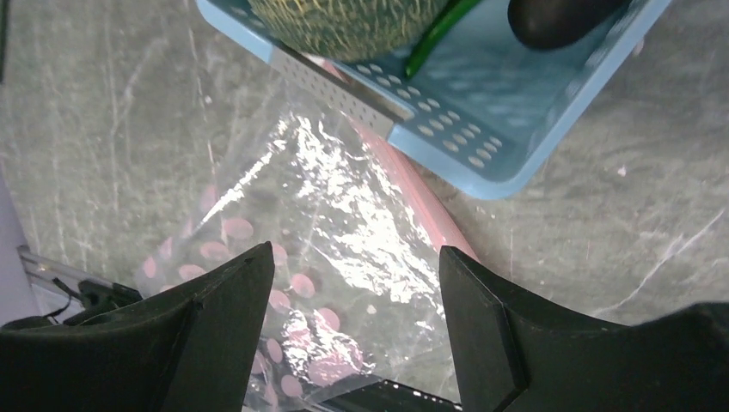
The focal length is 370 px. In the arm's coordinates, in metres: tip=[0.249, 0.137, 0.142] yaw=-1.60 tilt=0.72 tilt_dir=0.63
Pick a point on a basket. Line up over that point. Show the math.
Basket: pixel (479, 116)
Where the gripper would land: (455, 176)
Gap right in the picture ≈ 0.014 m
Gap up in the picture ≈ 0.042 m
Picture right, in the arm's axes = (cos(yaw), sin(yaw)) = (cos(-1.60), sin(-1.60)) = (-0.029, -1.000)
Picture up, in the arm's axes = (-sin(yaw), cos(yaw)) = (1.000, -0.029)
Move = gap right · picture right + gap up · picture up = 0.014 · (-0.029, -1.000) + 0.042 · (1.000, -0.029) = (0.042, -0.015) m
Target = tip + move = (0.249, 0.137) + (0.042, -0.015) = (0.291, 0.122) m
Length of the move = √(0.042² + (-0.015)²) = 0.045 m
Lined up before the move (within 0.02 m)? 0.045 ≥ 0.02, so no
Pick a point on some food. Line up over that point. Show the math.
Food: pixel (347, 30)
Where the gripper would land: (455, 176)
Gap right in the picture ≈ -0.026 m
Gap up in the picture ≈ 0.085 m
Picture right, in the arm's axes = (cos(yaw), sin(yaw)) = (cos(-1.60), sin(-1.60)) = (-0.029, -1.000)
Picture up, in the arm's axes = (-sin(yaw), cos(yaw)) = (1.000, -0.029)
Move = gap right · picture right + gap up · picture up = -0.026 · (-0.029, -1.000) + 0.085 · (1.000, -0.029) = (0.086, 0.024) m
Target = tip + move = (0.249, 0.137) + (0.086, 0.024) = (0.335, 0.161) m
Length of the move = √(0.086² + 0.024²) = 0.089 m
Lined up before the move (within 0.02 m)? 0.089 ≥ 0.02, so no
